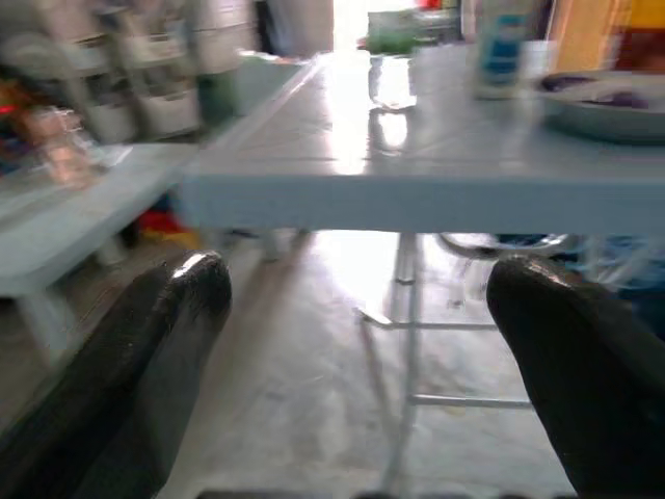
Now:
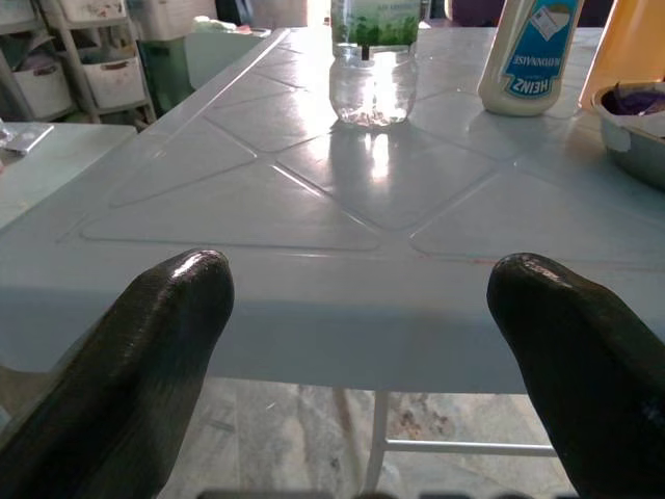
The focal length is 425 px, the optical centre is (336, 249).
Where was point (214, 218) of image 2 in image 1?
[305, 151]
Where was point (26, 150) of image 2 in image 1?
[114, 164]
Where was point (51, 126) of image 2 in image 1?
[130, 147]
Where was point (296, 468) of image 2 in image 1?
[340, 427]
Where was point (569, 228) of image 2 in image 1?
[507, 148]
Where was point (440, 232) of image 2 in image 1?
[431, 152]
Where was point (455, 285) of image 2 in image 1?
[436, 168]
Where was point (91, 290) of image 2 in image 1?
[254, 174]
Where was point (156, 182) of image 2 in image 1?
[266, 139]
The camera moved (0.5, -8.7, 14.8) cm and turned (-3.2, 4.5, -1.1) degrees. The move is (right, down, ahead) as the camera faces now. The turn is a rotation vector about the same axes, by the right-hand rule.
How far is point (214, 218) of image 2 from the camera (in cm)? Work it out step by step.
Same point in image 1: (305, 151)
Lens distortion: small
With the camera's turn undone = (305, 151) rotated by (3.2, -4.5, 1.1) degrees = (273, 124)
Disparity in y = 124 − 218 = -94 px
Pixels from centre = 124 − 249 = -125 px
Depth = (focal length × move down − pixels from centre × move ahead) ÷ disparity = (425 × (-8.7) − (-125) × 14.8) ÷ (-94) = (-3697.5 − (-1850)) ÷ (-94) = -1847.5 ÷ (-94) = 19.7 cm
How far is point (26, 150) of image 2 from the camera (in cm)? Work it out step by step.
Same point in image 1: (114, 164)
Lens distortion: small
With the camera's turn undone = (114, 164) rotated by (3.2, -4.5, 1.1) degrees = (68, 130)
Disparity in x = 68 − 26 = 42 px
Pixels from centre = 68 − 336 = -268 px
Depth = (focal length × move right − pixels from centre × move ahead) ÷ disparity = (425 × 0.5 − (-268) × 14.8) ÷ 42 = (212.5 − (-3966.4)) ÷ 42 = 4178.9 ÷ 42 = 99.5 cm
